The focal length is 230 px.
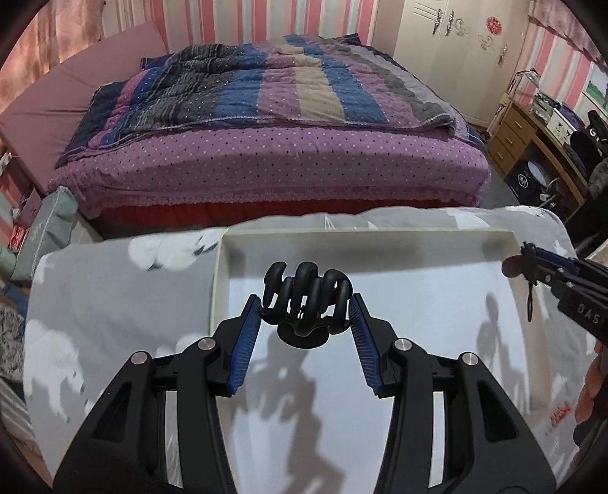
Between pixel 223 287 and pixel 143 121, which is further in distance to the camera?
pixel 143 121

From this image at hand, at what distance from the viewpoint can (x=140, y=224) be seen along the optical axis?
36.41 inches

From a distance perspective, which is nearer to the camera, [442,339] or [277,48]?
[442,339]

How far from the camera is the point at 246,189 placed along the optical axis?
855 millimetres

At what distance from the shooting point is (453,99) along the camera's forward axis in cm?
178.6

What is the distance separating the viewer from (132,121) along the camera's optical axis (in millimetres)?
733

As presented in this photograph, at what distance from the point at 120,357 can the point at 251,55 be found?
4.832 feet

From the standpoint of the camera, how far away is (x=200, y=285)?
18.2 centimetres

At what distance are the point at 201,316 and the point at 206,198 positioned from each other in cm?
79.9

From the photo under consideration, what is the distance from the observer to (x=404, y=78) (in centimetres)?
108.7

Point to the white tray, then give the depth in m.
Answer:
(364, 237), 0.190 m

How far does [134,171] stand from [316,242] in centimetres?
87.0

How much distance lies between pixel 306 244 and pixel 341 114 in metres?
0.757

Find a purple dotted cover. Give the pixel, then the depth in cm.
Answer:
(265,160), 76.2 cm

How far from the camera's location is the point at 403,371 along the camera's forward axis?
62mm

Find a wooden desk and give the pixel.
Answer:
(532, 137)

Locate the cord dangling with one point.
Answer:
(529, 300)

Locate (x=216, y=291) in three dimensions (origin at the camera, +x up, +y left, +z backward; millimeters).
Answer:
(-34, 60, -154)

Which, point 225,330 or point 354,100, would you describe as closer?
point 225,330

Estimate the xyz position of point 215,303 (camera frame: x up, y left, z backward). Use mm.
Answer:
(-42, 60, -149)

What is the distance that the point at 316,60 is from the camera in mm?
1091
